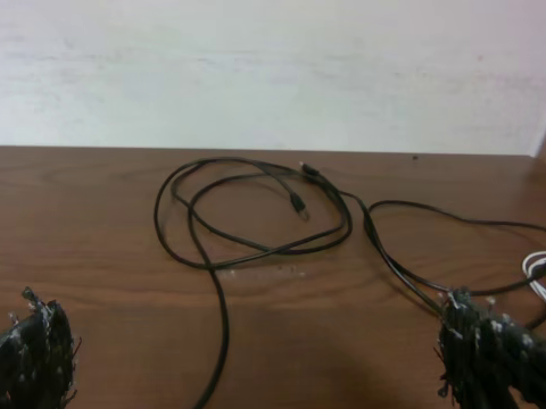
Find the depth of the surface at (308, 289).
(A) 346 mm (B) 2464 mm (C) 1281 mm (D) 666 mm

(A)

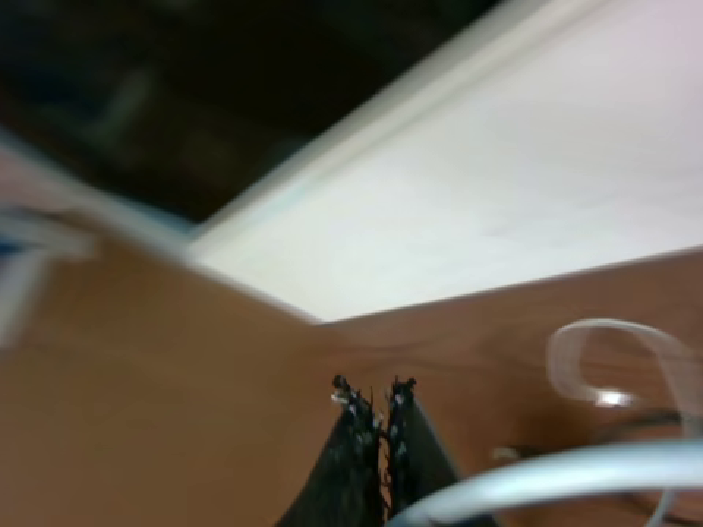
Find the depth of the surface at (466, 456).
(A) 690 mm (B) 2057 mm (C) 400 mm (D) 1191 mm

(A)

